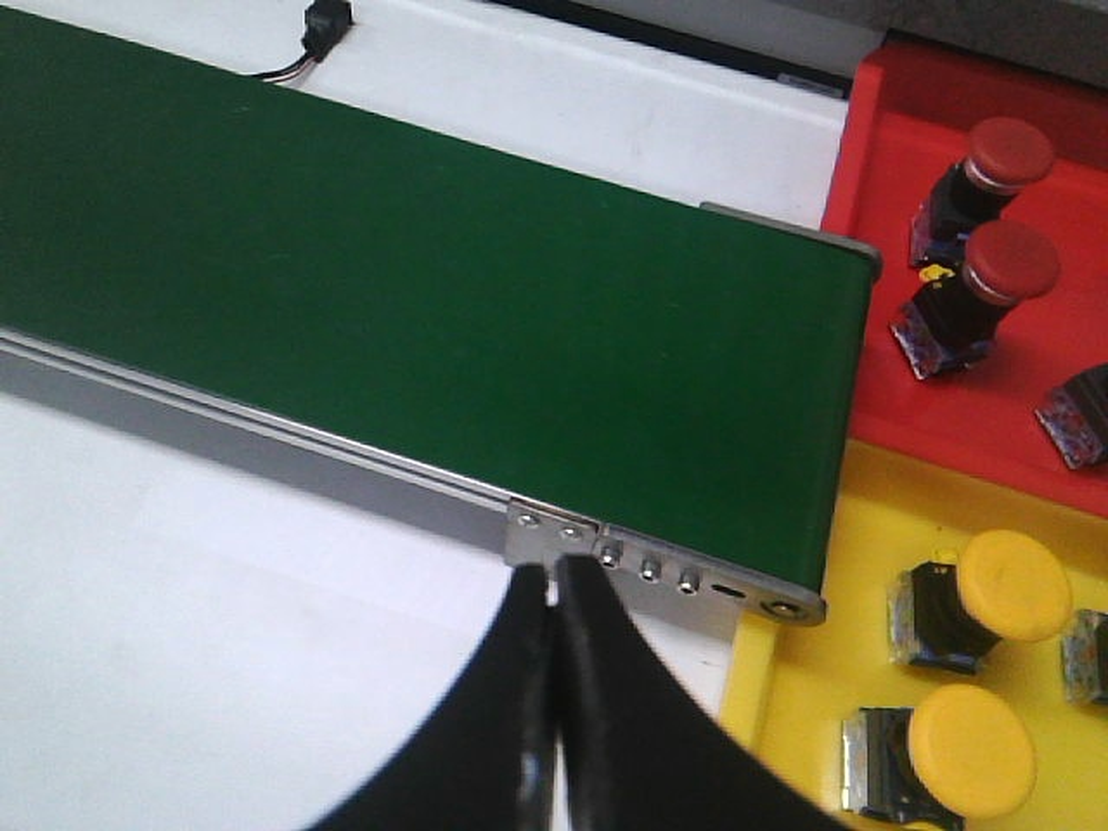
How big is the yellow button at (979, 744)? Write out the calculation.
Real size ~ 3.6 cm
Edge pixels: (932, 792), (1012, 712)
Size in the image = sqrt((1012 - 932)**2 + (792 - 712)**2) = 113 px
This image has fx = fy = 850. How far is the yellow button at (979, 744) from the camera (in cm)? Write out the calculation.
Distance = focal length * real size / size in the image = 850 * 3.6 / 113 = 27.1 cm
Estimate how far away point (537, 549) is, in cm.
32.5
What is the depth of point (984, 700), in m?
0.27
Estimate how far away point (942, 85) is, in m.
0.47
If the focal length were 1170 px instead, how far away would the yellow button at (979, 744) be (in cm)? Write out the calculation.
Distance = focal length * real size / size in the image = 1170 * 3.6 / 113 = 37.3 cm
